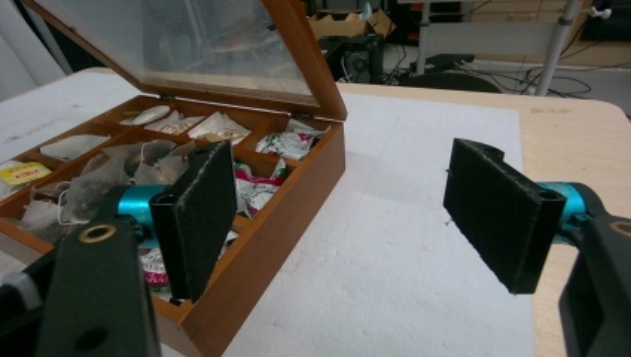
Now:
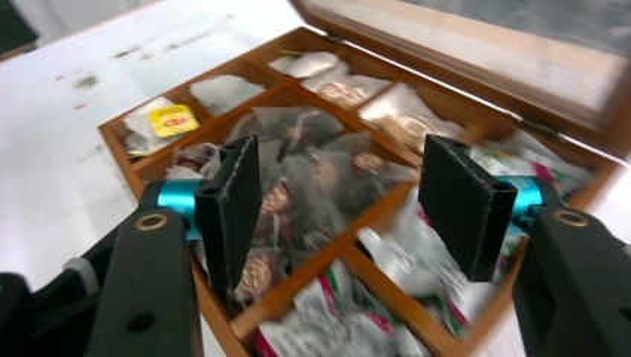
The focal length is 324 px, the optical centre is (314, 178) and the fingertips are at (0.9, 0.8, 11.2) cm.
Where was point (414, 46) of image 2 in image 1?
[217, 87]
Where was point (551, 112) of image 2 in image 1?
[298, 103]
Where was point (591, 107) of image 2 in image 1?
[308, 94]
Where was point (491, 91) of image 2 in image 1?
[268, 102]
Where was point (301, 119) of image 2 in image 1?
[144, 147]
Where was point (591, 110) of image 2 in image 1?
[309, 96]
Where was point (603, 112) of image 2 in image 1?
[314, 94]
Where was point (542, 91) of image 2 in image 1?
[287, 93]
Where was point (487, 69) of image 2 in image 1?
[258, 89]
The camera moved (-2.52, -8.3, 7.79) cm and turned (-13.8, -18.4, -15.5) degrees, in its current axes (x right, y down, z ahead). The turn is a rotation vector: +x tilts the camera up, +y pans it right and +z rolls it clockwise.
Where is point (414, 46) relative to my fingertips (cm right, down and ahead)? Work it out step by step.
Same point in image 1: (217, 87)
Lens distortion: small
Without the rotation = (217, 87) rotated by (13.8, 18.4, 15.5) degrees = (359, -11)
Disparity in y = -11 - 46 = -57 px
Pixels from centre = -11 - 178 = -189 px
Depth = (focal length × move down - pixels from centre × move ahead) / disparity = (324 × (-8.3) - (-189) × 7.79) / (-57) = (-2689.2 - (-1472.31)) / (-57) = -1216.89 / (-57) = 21.3 cm
Right of the camera = (x - centre x) × depth / focal length = (414 - 314) × 21.3 / 324 = 6.6 cm
Down from the camera = (y - centre y) × depth / focal length = (46 - 178) × 21.3 / 324 = -8.7 cm
Offset = (right, down, depth) - fingertips = (6.6, -8.7, 21.3) - (0.9, 0.8, 11.2) = (5.7, -9.5, 10.1) cm
Between the fingers? no
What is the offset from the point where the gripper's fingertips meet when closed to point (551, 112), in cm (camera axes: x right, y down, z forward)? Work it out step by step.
Same point in image 1: (298, 103)
Lens distortion: small
Without the rotation = (298, 103) rotated by (13.8, 18.4, 15.5) degrees = (443, 22)
Disparity in x = 443 - 551 = -108 px
Pixels from centre = 443 - 314 = 129 px
Depth = (focal length × move right - pixels from centre × move ahead) / disparity = (324 × (-2.52) - 129 × 7.79) / (-108) = (-816.48 - 1004.91) / (-108) = -1821.39 / (-108) = 16.9 cm
Right of the camera = (x - centre x) × depth / focal length = (551 - 314) × 16.9 / 324 = 12.4 cm
Down from the camera = (y - centre y) × depth / focal length = (112 - 178) × 16.9 / 324 = -3.4 cm
Offset = (right, down, depth) - fingertips = (12.4, -3.4, 16.9) - (0.9, 0.8, 11.2) = (11.5, -4.2, 5.7) cm
Between the fingers? no
